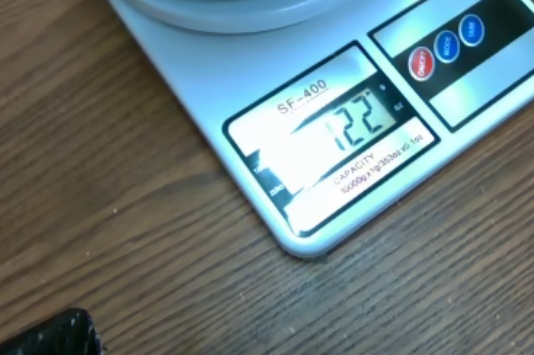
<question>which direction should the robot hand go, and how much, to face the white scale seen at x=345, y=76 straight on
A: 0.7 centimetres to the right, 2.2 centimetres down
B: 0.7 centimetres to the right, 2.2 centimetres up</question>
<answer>B</answer>
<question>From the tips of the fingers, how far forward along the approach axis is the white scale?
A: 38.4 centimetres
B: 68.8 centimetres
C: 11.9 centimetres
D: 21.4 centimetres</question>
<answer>C</answer>
